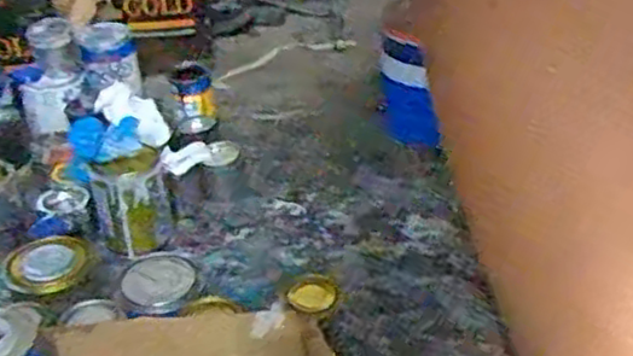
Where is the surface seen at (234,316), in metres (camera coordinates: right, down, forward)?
(-0.085, 0.145, 0.850)

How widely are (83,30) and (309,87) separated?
41.1 centimetres

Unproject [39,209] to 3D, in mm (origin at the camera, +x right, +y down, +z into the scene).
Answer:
(-390, 45, 1152)

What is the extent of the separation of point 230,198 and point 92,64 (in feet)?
1.25

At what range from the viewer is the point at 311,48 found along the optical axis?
165.7 centimetres

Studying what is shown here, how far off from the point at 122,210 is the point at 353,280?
0.33m

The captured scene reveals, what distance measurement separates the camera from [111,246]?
3.623 ft

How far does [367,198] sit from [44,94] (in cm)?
54.3

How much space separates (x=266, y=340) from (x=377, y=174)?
1.720 ft

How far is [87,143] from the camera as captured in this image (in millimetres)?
1096

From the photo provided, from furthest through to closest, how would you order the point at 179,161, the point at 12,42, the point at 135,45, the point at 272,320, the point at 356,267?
the point at 135,45 > the point at 12,42 > the point at 179,161 > the point at 356,267 > the point at 272,320

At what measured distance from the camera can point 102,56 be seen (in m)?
1.44

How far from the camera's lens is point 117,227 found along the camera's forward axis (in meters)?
1.11

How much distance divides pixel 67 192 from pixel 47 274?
0.23 metres

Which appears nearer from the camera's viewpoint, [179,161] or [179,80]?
[179,161]

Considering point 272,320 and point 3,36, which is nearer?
point 272,320

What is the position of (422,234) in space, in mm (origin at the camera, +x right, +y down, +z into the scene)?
(155, 84, 1200)

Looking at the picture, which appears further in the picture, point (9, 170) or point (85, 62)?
point (85, 62)

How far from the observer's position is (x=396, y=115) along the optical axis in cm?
137.8

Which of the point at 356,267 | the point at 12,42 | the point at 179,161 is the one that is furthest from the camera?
the point at 12,42

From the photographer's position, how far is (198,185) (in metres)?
1.22

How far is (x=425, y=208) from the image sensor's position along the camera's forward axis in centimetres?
123.6

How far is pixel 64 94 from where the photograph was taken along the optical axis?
1.34 meters
